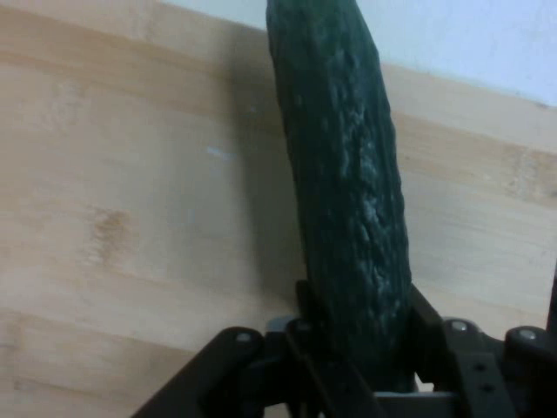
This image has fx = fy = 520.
Estimate the distance from the camera to point <111, 224>.
A) 13 cm
B) 22 cm
Answer:
B
Point <447, 333> from the cucumber located at <347, 192>, distance?
A) 4 cm
B) 7 cm
Answer:
A
Along the viewing direction, how far away is point <164, 287>?
A) 21 cm
B) 13 cm
Answer:
A
depth of the cucumber located at <347, 192>
A) 24 cm
B) 14 cm
C) 40 cm
D) 67 cm
Answer:
B
camera to point <218, 314> distance pls
A) 14 cm
B) 9 cm
C) 22 cm
Answer:
C
camera to point <447, 333> distance pls
A) 27 cm
B) 40 cm
C) 13 cm
D) 19 cm
Answer:
C
Checking: how far is point <218, 314> from point <111, 224>?
A) 6 cm
B) 1 cm
C) 3 cm
Answer:
A
How much distance separates the camera from point <239, 100>?
A) 22 cm
B) 9 cm
C) 14 cm
D) 6 cm
Answer:
A
